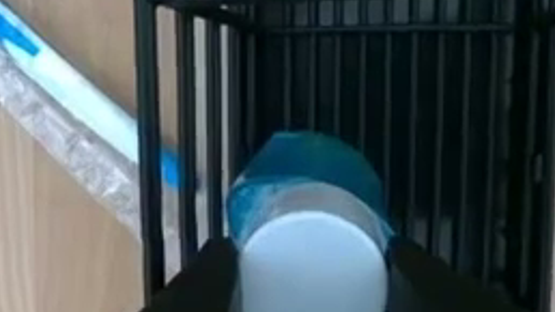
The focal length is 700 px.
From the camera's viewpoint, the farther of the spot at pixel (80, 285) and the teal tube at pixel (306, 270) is the spot at pixel (80, 285).
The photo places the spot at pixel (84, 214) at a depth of 20.0 cm.
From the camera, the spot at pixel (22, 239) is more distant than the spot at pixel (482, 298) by 12.0 cm.
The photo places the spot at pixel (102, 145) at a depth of 19.3 cm.
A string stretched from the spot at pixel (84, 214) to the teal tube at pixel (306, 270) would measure 12.0 cm.
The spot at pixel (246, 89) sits 17.8 cm from the camera.
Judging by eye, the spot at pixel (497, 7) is 17.0 cm from the camera.
